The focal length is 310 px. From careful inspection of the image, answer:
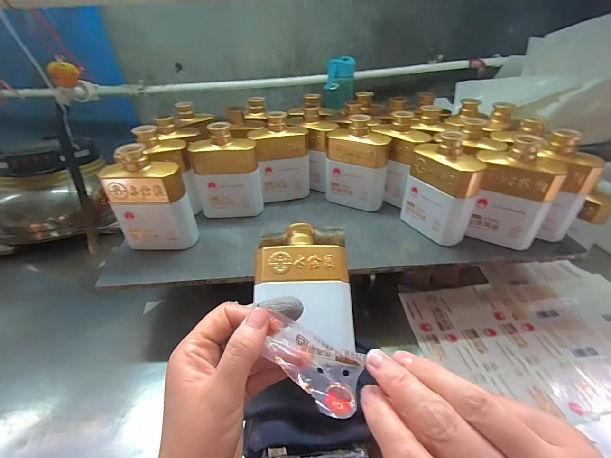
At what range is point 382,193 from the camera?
592 millimetres

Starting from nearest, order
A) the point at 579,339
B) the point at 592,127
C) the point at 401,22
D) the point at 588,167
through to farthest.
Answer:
the point at 588,167 < the point at 579,339 < the point at 592,127 < the point at 401,22

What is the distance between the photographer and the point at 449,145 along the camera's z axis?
0.448 m

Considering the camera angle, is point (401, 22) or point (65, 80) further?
point (401, 22)

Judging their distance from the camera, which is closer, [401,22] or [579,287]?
[579,287]

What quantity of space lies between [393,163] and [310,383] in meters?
0.461

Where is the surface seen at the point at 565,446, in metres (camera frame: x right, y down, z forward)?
(0.114, 0.095, 0.134)

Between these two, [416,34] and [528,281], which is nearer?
[528,281]

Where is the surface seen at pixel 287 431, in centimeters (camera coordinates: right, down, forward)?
(-1.9, 21.0, 31.7)

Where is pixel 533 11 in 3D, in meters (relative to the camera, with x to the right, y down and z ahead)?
(0.606, -0.577, 0.810)

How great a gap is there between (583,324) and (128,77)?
1.143 metres

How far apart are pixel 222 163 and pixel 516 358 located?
56.8 centimetres

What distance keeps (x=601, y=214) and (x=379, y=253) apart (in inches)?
17.91

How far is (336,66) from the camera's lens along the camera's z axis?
70.1cm

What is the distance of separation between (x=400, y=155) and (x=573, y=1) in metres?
0.718

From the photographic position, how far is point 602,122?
0.705m

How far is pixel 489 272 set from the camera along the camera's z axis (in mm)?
618

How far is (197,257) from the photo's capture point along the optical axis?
505 mm

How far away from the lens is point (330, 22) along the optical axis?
822 millimetres

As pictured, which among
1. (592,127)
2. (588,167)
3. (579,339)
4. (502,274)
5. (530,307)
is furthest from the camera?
(592,127)

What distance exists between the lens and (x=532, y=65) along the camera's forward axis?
0.903 meters

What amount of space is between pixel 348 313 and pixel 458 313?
0.302 metres

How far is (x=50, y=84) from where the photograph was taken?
1.706ft
